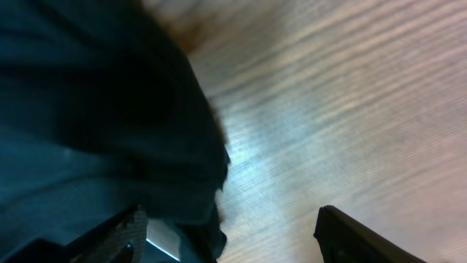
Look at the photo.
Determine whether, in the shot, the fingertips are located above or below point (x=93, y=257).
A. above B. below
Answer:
A.
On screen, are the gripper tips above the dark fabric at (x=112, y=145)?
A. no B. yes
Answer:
A.
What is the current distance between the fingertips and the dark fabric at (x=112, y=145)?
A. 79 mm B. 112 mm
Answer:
B.
